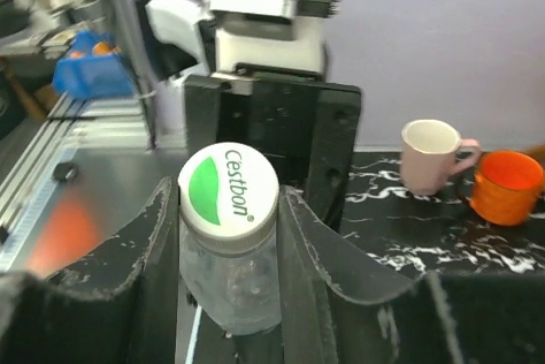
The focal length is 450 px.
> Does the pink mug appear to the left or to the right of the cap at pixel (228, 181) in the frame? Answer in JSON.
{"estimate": "right"}
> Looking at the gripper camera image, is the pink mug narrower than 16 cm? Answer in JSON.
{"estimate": true}
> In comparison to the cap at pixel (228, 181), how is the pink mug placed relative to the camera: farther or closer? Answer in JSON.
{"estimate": "farther"}
